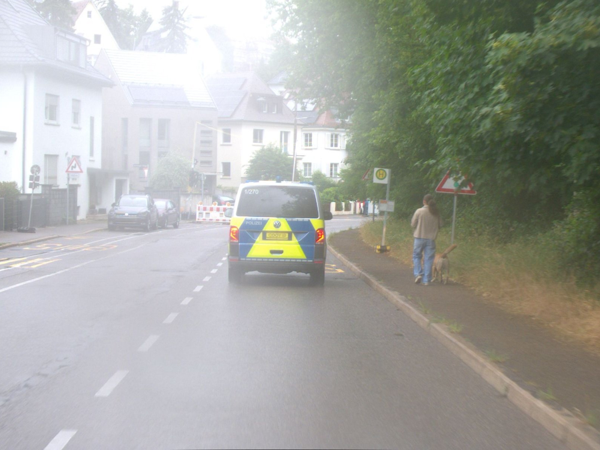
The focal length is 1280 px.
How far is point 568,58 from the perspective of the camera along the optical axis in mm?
12973

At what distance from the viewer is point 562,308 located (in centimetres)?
1621

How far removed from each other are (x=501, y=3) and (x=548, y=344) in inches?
173

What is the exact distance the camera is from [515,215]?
98.4 feet

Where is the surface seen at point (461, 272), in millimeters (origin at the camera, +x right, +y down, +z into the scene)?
(2910, 861, 23297)

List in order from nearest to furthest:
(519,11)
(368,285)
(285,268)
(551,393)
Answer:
(551,393) → (519,11) → (285,268) → (368,285)

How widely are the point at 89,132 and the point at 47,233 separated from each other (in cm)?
2271

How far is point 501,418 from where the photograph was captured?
938 centimetres

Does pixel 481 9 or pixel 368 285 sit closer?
pixel 481 9

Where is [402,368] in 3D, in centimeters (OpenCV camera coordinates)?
(99, 136, 1234)

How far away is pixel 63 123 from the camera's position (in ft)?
206

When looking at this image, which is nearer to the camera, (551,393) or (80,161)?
(551,393)

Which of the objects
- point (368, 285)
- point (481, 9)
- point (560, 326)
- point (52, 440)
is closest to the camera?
point (52, 440)

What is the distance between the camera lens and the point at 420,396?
1041cm

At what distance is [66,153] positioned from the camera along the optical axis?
63698 millimetres

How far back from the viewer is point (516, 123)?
13.5 metres

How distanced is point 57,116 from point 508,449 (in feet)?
183

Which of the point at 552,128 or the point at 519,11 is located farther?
the point at 519,11

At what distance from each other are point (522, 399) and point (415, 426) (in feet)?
4.21

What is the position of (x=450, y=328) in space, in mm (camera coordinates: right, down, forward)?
(1741, 1190, 14925)

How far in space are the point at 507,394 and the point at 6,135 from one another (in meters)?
51.3

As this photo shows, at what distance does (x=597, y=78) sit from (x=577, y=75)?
0.36 m

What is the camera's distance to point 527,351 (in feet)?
41.6
